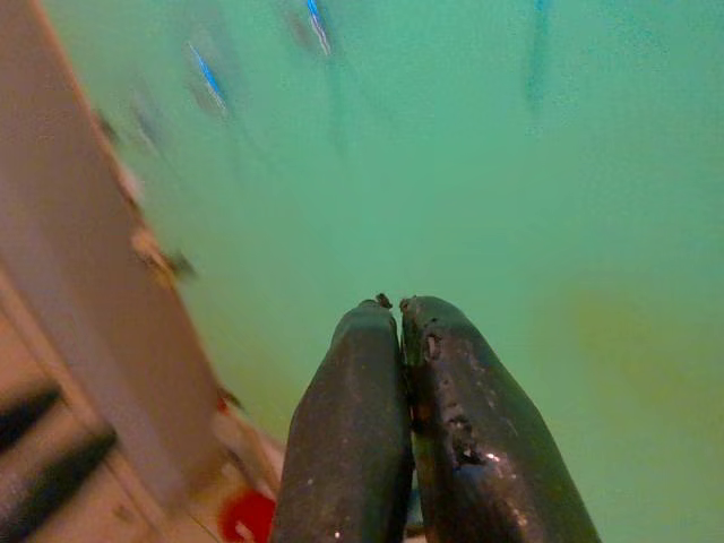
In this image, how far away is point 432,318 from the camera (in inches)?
2.98

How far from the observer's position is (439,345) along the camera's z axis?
69 millimetres

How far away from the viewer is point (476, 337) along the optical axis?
74 millimetres

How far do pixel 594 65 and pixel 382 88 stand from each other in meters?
0.084

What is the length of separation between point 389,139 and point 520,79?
63 mm

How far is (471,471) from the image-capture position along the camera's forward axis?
0.058 m

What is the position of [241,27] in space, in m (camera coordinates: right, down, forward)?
(-0.062, -0.123, 0.235)

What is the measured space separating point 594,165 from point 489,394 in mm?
125

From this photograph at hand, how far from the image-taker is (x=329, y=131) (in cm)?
22.7

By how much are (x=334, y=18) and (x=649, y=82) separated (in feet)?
0.416

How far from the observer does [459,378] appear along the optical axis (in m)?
0.065

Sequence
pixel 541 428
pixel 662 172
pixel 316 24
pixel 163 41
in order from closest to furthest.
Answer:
1. pixel 541 428
2. pixel 662 172
3. pixel 316 24
4. pixel 163 41

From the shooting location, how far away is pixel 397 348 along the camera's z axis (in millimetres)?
74

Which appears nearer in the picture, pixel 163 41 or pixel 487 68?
pixel 487 68

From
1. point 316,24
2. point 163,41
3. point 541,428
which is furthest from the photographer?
point 163,41

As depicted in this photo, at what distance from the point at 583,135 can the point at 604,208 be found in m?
0.027

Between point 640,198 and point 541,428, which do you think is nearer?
point 541,428

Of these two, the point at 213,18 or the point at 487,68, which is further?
the point at 213,18

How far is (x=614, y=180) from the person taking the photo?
0.156 meters

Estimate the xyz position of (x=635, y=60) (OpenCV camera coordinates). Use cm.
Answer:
(8.3, -6.2, 13.9)

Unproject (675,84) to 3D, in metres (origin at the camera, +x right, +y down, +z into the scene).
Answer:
(0.093, -0.054, 0.135)

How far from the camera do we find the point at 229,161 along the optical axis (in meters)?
0.295

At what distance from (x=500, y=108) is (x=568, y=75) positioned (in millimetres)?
25
